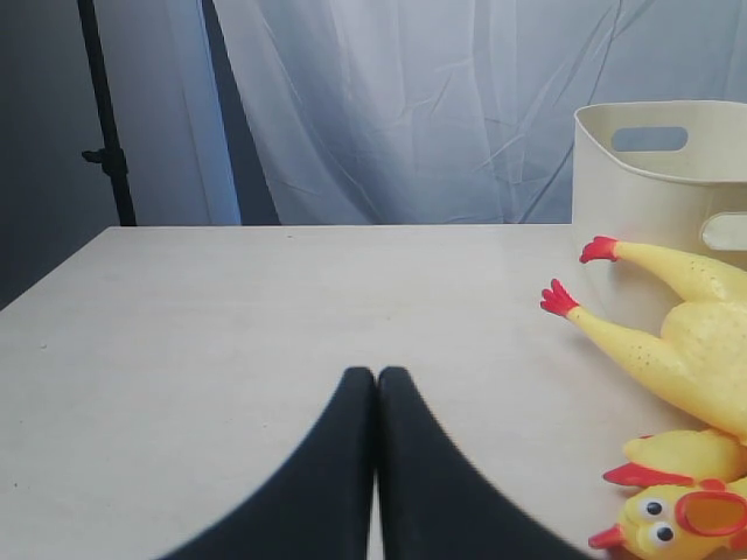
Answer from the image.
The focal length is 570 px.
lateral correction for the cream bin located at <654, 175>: 190 mm to the right
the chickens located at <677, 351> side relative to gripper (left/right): right
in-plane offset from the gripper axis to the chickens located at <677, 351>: 177 mm to the right and 102 mm down
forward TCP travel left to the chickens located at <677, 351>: 198 mm
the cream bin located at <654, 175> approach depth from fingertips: 287 mm
